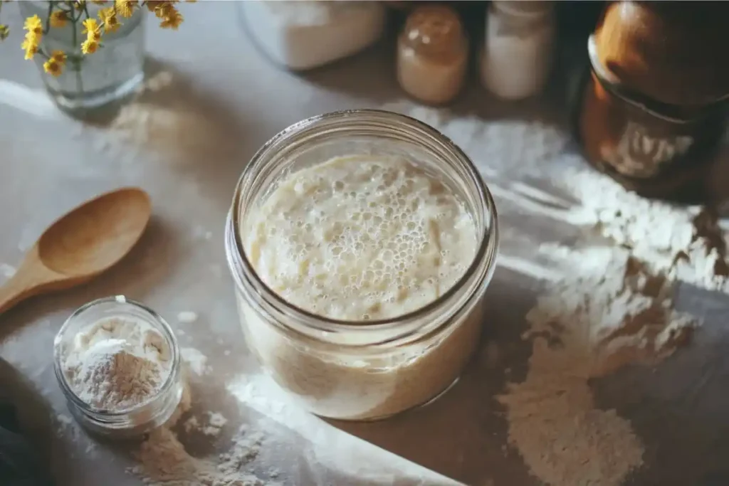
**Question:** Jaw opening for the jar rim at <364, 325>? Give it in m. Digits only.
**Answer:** 0.105

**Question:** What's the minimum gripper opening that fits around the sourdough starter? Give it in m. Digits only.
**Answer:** 0.090

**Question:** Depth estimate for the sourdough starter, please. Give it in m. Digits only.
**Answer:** 0.541

